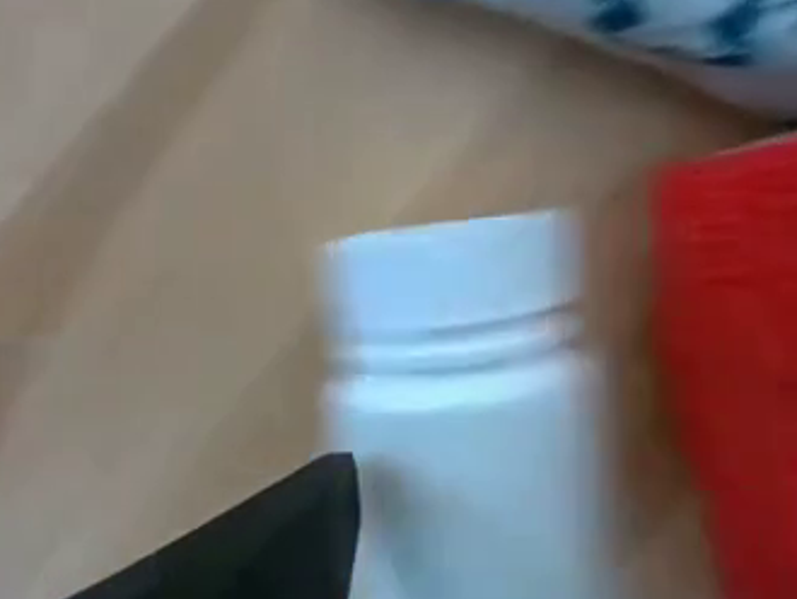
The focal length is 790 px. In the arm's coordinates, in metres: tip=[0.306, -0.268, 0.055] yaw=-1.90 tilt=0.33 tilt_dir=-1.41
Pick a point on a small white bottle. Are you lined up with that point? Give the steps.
Small white bottle: at (457, 491)
Where the gripper would land: (545, 452)
Gap right in the picture ≈ -0.014 m
Gap up in the picture ≈ -0.005 m
Picture right, in the arm's axes = (cos(yaw), sin(yaw)) = (cos(-1.90), sin(-1.90)) = (-0.323, -0.946)
Picture up, in the arm's axes = (-sin(yaw), cos(yaw)) = (0.946, -0.323)
Move = gap right · picture right + gap up · picture up = -0.014 · (-0.323, -0.946) + (-0.005) · (0.946, -0.323) = (0.000, 0.015) m
New position = tip + move = (0.306, -0.268) + (0.000, 0.015) = (0.306, -0.253) m
Distance to move = √(0.000² + 0.015²) = 0.015 m
Lined up (within 0.02 m)? 0.015 < 0.02, so yes
